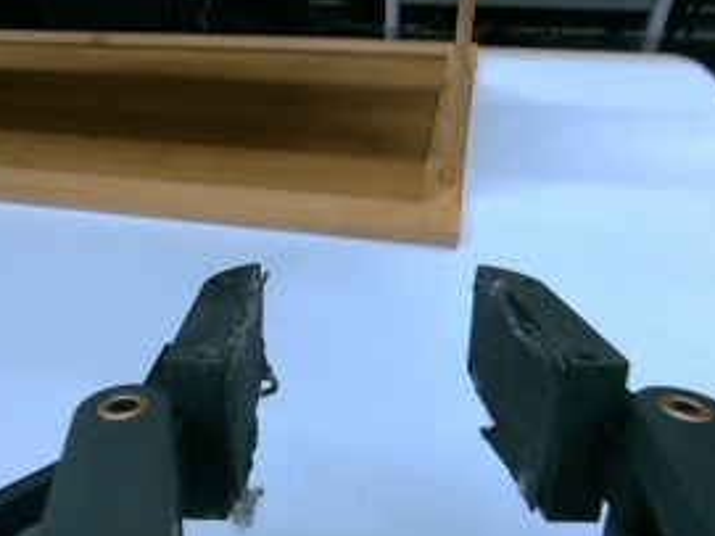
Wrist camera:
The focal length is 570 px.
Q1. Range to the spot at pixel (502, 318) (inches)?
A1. I'd estimate 3.5 inches.

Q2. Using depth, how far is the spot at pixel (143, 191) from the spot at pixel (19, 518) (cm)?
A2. They're about 24.3 centimetres apart.

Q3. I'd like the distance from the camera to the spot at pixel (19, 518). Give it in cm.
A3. Looks like 6.2 centimetres.

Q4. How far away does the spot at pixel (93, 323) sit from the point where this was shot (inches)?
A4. It's roughly 9.0 inches from the lens.

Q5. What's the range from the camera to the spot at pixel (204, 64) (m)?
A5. The depth is 0.417 metres.

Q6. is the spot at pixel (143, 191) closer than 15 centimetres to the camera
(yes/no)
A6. no

